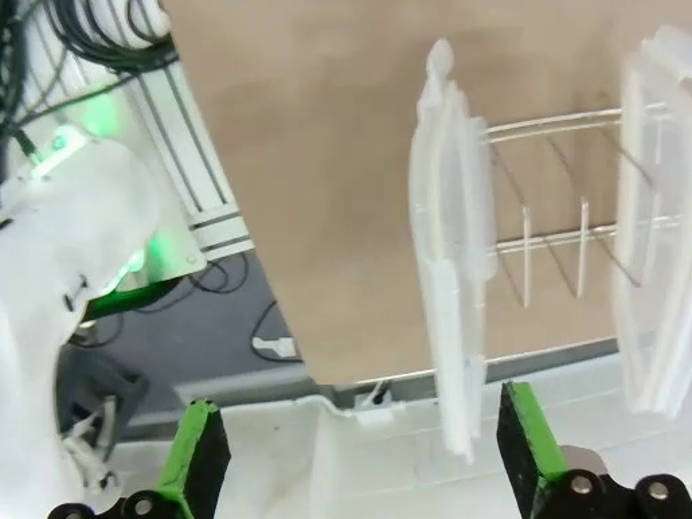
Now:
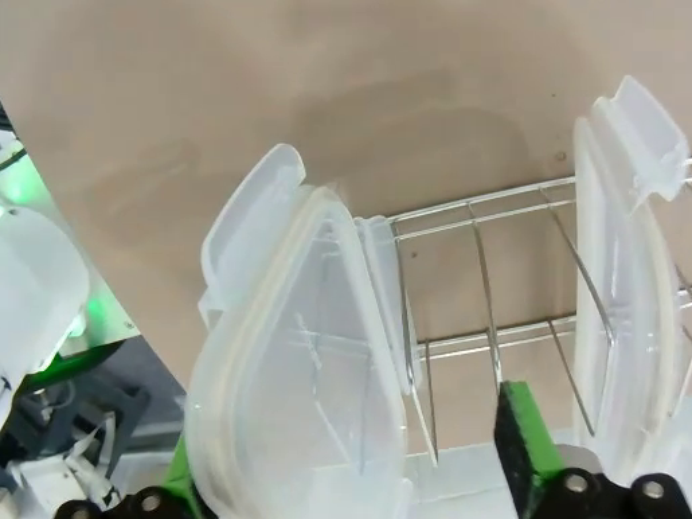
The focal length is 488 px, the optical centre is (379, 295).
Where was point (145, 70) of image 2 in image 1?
out of view
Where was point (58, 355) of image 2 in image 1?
[118, 287]
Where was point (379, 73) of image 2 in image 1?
[486, 21]
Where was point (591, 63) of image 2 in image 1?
[625, 29]
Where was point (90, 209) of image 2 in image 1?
[231, 106]
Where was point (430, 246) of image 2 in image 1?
[508, 155]
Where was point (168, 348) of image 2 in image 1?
[270, 244]
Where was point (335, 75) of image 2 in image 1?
[455, 19]
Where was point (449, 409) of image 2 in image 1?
[505, 310]
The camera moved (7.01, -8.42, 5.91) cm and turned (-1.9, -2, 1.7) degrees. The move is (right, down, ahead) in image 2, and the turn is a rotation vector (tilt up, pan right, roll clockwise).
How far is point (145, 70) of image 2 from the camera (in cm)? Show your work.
Same point in image 1: out of view, so can't triangulate
Estimated depth ≈ 19.4 cm
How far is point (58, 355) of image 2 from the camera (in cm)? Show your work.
Same point in image 1: (118, 287)
Lens distortion: too large to triangulate
Estimated depth ≈ 47.5 cm
